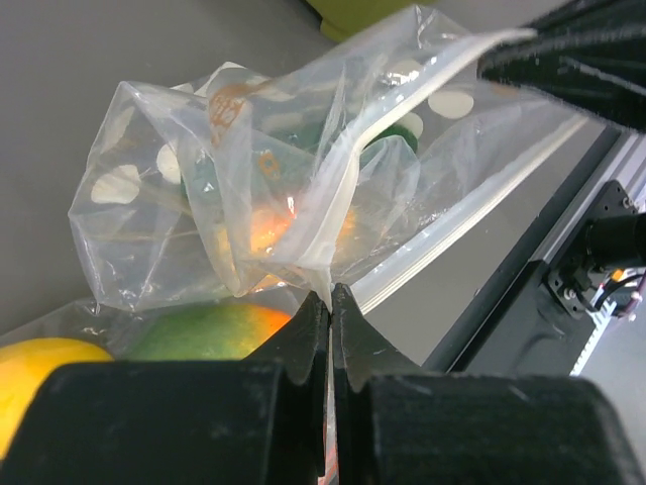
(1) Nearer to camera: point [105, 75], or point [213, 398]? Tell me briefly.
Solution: I'd say point [213, 398].
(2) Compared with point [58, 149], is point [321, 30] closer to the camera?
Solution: no
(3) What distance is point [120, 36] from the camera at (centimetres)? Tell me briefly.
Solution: Its depth is about 29.7 cm.
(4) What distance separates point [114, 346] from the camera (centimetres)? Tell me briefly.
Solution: 25.6 cm, roughly.
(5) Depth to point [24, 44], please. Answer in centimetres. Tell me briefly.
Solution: That's 27.1 cm.
